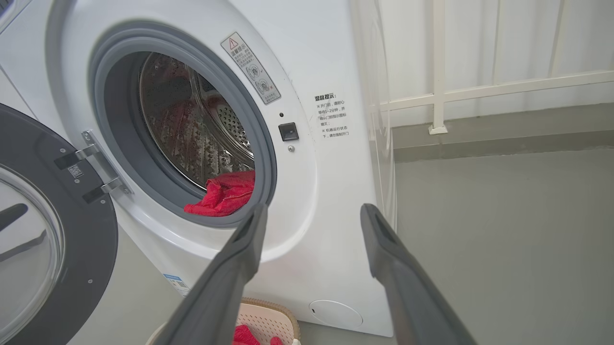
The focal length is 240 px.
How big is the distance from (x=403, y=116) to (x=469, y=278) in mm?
709

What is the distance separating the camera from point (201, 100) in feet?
2.276

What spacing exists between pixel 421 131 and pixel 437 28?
396mm

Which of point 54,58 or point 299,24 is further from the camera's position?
point 54,58

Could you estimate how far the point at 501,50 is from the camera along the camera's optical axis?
2.582 ft

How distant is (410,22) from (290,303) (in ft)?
3.156

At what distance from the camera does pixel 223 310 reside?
0.061m

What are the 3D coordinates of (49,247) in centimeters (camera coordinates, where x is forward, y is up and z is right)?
(35.3, -12.0, -41.0)

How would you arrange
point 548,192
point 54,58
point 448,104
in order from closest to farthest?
point 54,58 → point 548,192 → point 448,104

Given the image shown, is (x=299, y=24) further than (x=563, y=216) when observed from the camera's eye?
No

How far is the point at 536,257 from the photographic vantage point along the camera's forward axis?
50.8 centimetres

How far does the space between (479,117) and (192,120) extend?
112.0 centimetres

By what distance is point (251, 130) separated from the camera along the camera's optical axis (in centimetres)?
29.8

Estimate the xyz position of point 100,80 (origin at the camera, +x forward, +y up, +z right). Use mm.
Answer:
(335, 137, -304)

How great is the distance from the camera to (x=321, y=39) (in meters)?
0.205

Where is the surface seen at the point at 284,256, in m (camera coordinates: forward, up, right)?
(0.391, -0.141, -0.035)

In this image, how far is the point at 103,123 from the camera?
38.5 cm

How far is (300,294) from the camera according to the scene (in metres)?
0.445

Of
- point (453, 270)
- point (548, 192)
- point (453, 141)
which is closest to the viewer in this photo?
point (453, 270)

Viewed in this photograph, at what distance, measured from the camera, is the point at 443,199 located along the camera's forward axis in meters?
0.743

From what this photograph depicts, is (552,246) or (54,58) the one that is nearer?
(54,58)

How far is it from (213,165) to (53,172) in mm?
348

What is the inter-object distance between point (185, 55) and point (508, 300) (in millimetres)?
701
